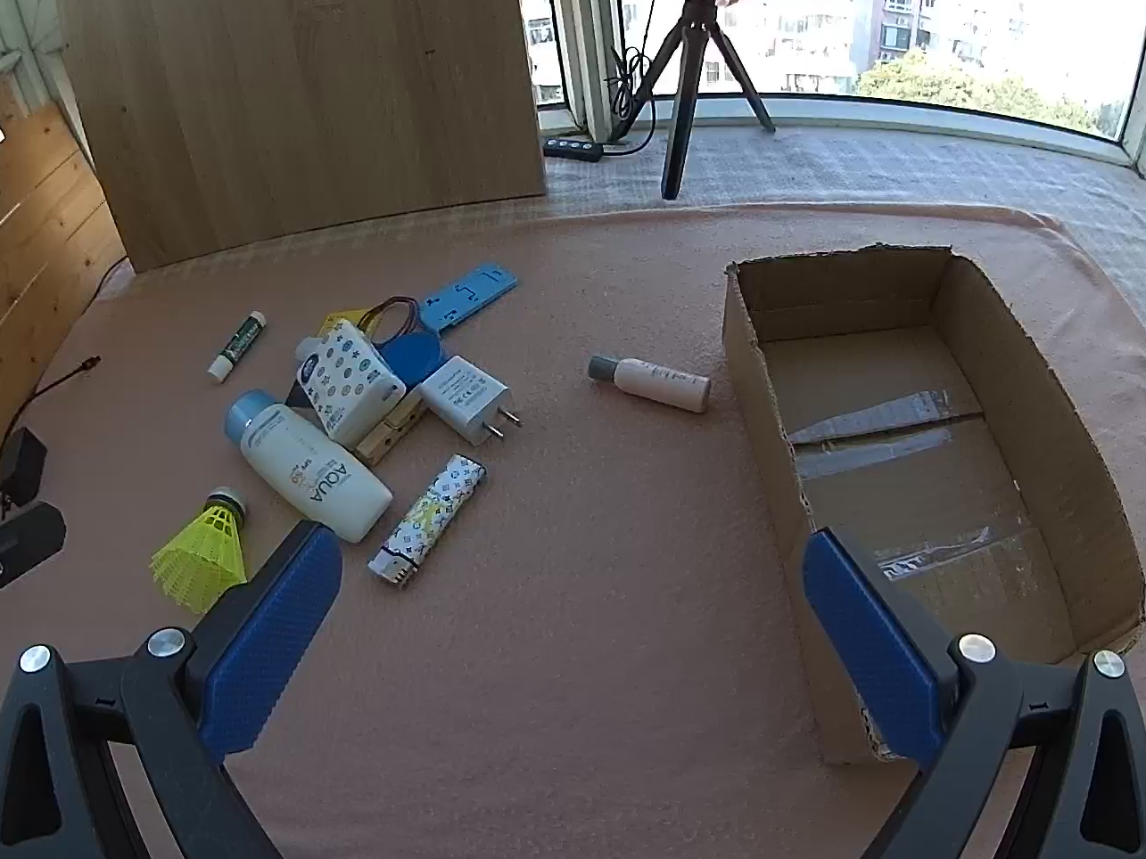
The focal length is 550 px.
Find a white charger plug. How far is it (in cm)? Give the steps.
Location: (464, 396)
Edge pixels: (448, 425), (489, 375)
Size in the image = √((489 − 448)² + (425 − 375)²) = 65 px
Physical size ≈ 3.7 cm
Depth = focal length × physical size ÷ size in the image = 550 × 3.7 ÷ 65 = 31.3 cm
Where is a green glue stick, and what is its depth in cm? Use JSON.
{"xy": [236, 345], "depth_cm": 39.0}
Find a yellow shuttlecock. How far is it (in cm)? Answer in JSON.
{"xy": [203, 548], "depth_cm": 23.5}
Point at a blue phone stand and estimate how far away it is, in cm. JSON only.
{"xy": [468, 296], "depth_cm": 39.7}
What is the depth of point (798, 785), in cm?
16.9
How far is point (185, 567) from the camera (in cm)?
22.6
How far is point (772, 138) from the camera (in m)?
0.54
